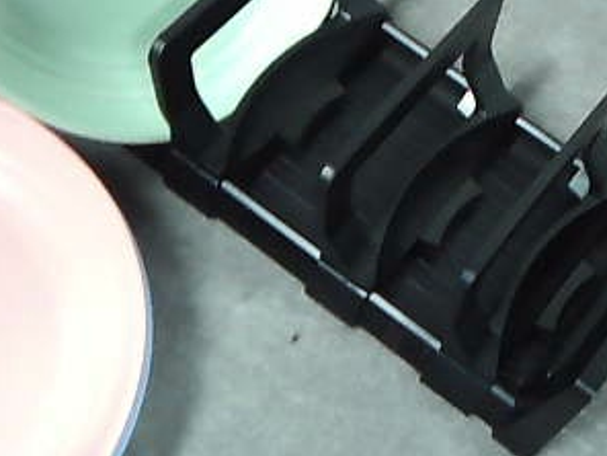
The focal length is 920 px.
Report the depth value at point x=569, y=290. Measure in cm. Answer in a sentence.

It's roughly 34.9 cm from the lens.

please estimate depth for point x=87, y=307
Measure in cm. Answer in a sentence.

It's about 33.5 cm away.

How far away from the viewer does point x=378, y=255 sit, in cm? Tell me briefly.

Maybe 33.5 cm.

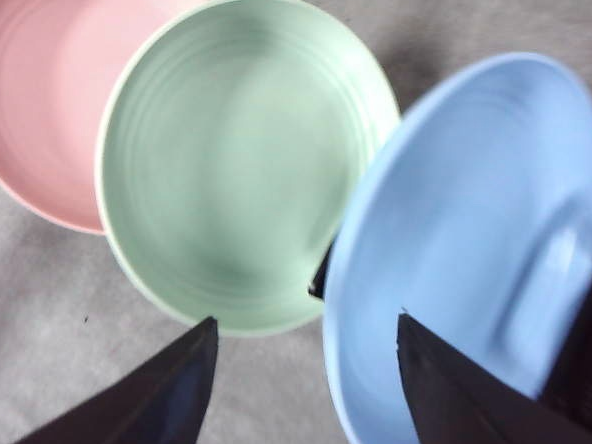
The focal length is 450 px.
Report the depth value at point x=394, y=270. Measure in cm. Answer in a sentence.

It's roughly 20.9 cm from the lens.

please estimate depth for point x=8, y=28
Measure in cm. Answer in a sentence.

It's about 31.4 cm away.

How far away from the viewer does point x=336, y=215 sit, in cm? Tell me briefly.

Maybe 30.6 cm.

